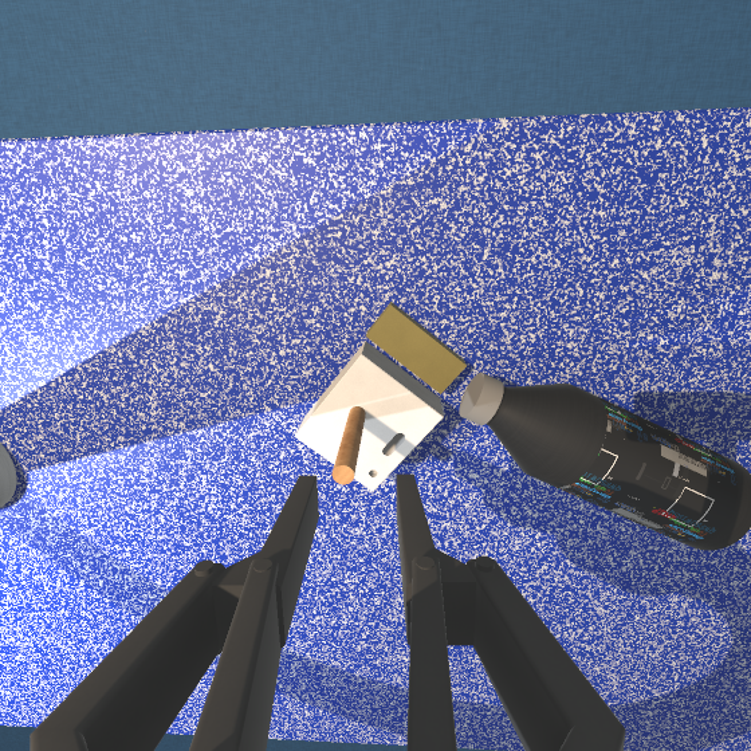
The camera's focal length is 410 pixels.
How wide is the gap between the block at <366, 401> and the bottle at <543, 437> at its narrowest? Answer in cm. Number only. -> 1.0
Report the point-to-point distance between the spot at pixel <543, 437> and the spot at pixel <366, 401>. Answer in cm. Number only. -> 10.5
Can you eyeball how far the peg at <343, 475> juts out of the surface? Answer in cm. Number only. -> 7.0
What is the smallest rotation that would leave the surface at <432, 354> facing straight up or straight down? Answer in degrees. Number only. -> 0
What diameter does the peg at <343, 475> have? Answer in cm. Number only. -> 1.1
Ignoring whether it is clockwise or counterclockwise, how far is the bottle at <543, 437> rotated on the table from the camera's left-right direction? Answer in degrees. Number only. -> 24
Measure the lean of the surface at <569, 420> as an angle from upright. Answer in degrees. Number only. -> 46
